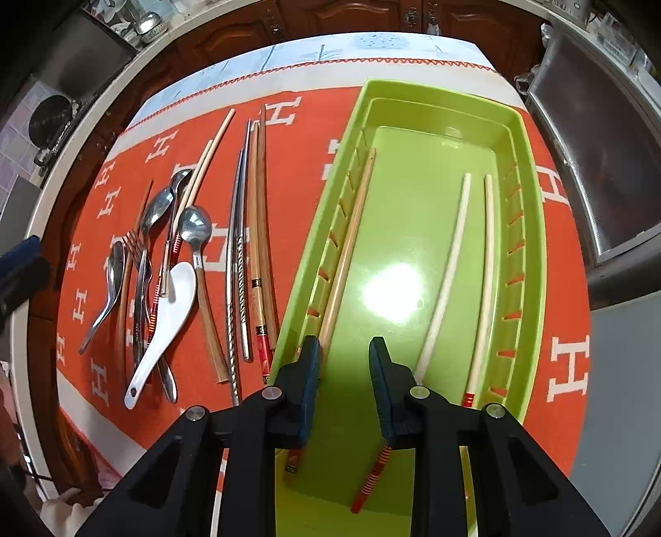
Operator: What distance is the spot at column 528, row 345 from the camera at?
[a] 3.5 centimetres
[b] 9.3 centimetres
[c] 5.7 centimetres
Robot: [b] 9.3 centimetres
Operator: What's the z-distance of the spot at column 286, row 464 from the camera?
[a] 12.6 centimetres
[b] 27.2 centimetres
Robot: [a] 12.6 centimetres
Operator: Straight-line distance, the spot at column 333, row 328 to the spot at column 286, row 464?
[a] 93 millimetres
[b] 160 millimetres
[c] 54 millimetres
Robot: [a] 93 millimetres
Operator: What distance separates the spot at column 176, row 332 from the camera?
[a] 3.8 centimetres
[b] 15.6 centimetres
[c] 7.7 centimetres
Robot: [b] 15.6 centimetres
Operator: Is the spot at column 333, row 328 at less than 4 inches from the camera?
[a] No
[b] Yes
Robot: [a] No
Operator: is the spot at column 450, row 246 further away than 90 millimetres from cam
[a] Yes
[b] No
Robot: [a] Yes
